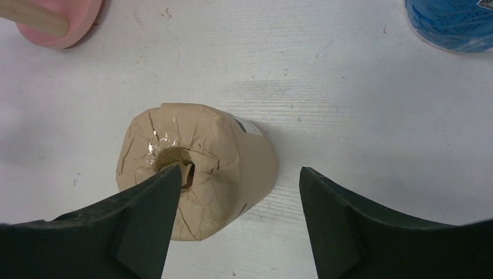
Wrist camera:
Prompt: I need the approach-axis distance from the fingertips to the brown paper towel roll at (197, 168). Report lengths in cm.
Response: 1.5 cm

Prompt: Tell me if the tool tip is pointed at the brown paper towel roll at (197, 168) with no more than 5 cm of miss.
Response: yes

